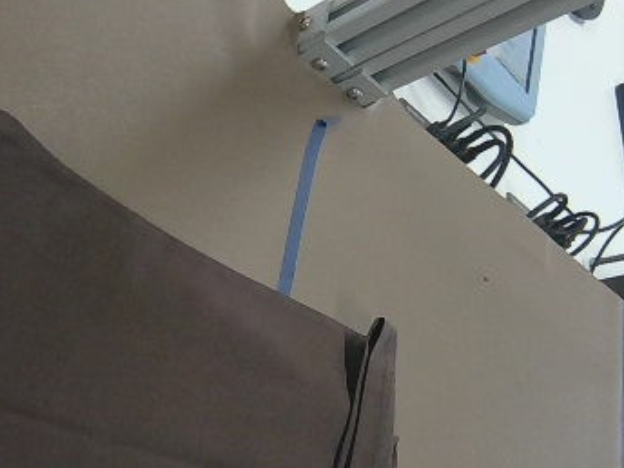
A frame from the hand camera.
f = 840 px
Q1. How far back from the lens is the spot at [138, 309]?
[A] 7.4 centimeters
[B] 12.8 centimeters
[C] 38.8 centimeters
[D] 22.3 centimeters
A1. C

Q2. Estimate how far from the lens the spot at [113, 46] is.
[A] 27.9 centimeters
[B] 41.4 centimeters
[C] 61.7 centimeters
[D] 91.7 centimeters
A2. B

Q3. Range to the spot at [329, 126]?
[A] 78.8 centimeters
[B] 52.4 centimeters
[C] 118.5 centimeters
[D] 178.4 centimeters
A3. B

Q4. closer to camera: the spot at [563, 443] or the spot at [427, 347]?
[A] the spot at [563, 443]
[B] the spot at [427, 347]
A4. B

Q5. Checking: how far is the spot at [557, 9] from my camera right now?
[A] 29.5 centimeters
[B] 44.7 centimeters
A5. B

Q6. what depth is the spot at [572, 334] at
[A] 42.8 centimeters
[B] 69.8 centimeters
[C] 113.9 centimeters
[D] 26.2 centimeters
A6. B

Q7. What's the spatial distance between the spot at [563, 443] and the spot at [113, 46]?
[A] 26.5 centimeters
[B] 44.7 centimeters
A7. B

